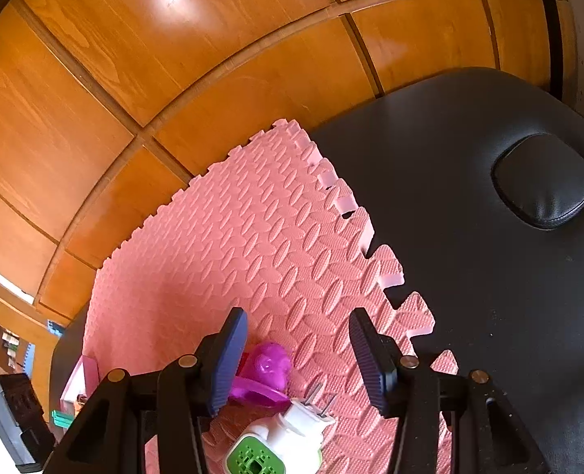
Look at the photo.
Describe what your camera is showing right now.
My dark gripper fingers are over a pink textured mat with wavy edges, with a purple object and a white-and-green object near them, on a black padded surface beside orange-brown wooden panels.
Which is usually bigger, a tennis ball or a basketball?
A basketball is bigger than a tennis ball.
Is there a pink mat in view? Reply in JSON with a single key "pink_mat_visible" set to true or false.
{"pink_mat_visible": true}
Less than 10 in from the camera: is that where the purple toy at [267, 373] is?
yes
The black padded table at [487, 247] — depth? Roughly is fine.
about 6 in
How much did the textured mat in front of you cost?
I can't tell its price from the photo.
